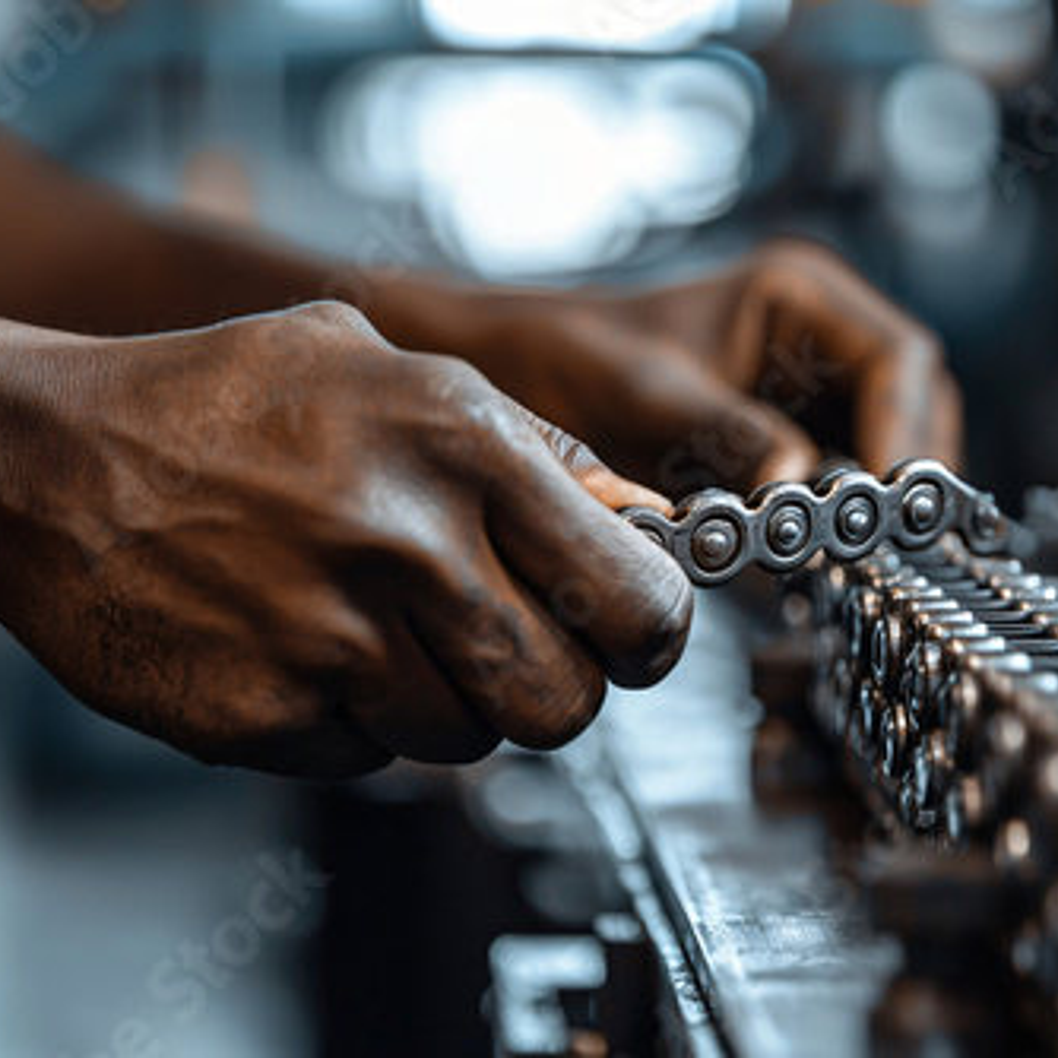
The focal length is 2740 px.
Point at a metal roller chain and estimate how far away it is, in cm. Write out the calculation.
Pixel: (822, 521)
Endpoints: (631, 524), (993, 505)
Size in pixels = sqrt((993 - 631)**2 + (524 - 505)**2) = 362 px
Physical size ~ 6.2 cm
Depth = focal length * physical size / size in pixels = 2740 * 6.2 / 362 = 46.9 cm
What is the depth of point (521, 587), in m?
0.42
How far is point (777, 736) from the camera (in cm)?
54.4
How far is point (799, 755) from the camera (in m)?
0.54
